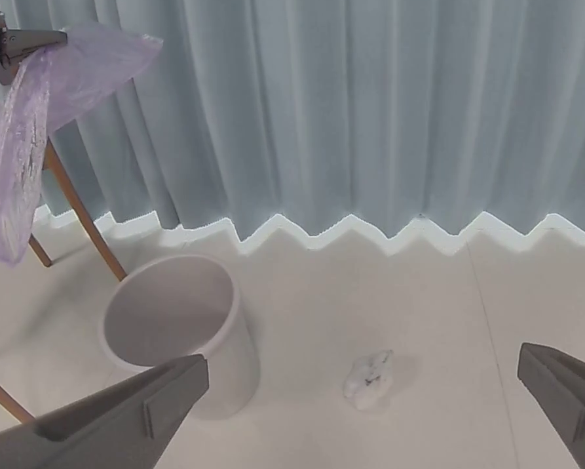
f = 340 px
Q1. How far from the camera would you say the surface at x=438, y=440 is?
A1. 50 centimeters.

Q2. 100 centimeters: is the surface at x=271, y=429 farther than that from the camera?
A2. No.

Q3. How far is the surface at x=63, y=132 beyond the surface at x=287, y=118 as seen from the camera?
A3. 16 centimeters.

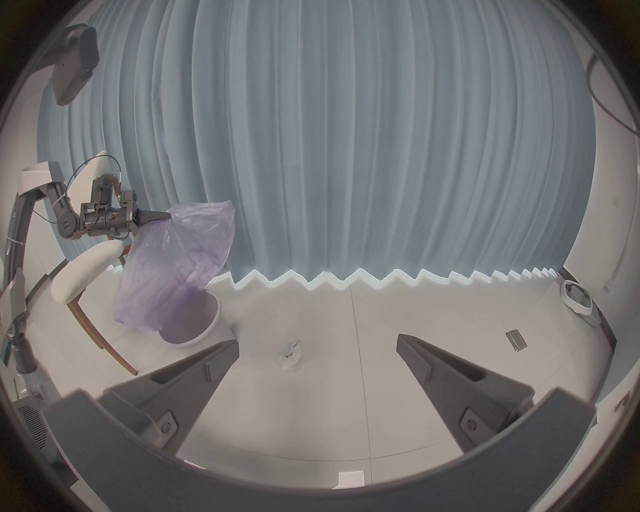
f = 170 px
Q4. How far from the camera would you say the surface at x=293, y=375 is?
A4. 52 centimeters.

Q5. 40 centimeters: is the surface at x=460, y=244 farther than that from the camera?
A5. Yes.

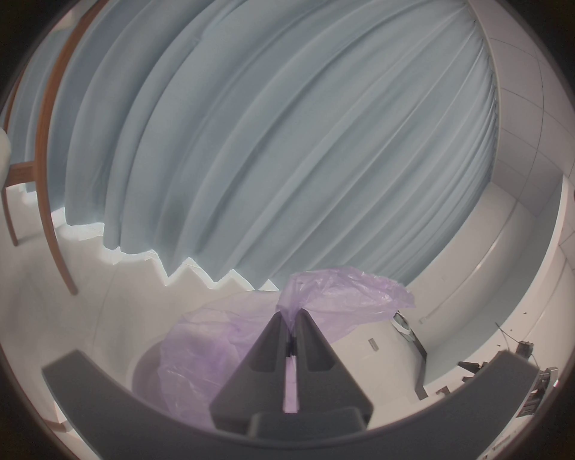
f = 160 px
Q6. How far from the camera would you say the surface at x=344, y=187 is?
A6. 53 centimeters.

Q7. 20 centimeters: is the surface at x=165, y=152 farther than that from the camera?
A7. Yes.

